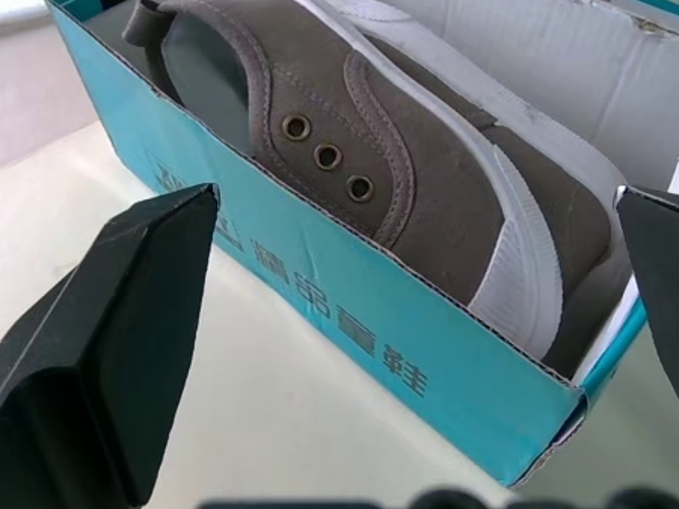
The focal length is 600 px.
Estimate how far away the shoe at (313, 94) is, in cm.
15.5
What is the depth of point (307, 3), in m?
0.167
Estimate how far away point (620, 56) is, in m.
0.182
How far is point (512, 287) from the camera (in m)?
0.142
